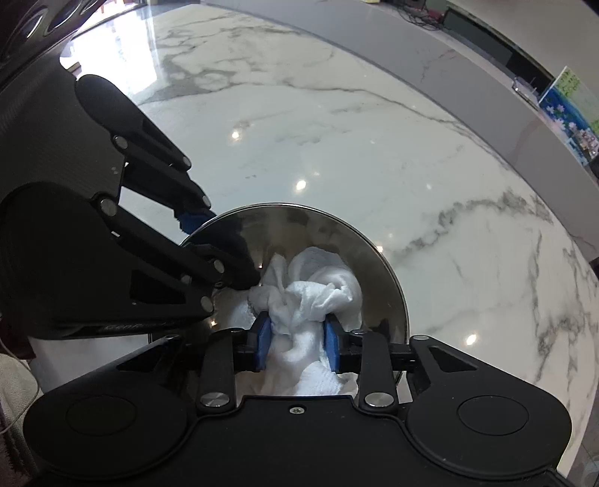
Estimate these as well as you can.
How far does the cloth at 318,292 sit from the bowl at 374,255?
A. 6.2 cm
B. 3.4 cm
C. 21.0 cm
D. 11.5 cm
B. 3.4 cm
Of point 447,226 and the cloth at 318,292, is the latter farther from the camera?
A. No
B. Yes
A. No
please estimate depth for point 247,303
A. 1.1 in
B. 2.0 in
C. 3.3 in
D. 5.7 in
D. 5.7 in
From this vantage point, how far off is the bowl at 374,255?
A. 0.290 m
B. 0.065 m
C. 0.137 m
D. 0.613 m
C. 0.137 m
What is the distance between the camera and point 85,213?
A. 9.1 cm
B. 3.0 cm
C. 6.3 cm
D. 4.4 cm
C. 6.3 cm
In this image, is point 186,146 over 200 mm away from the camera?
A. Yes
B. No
A. Yes
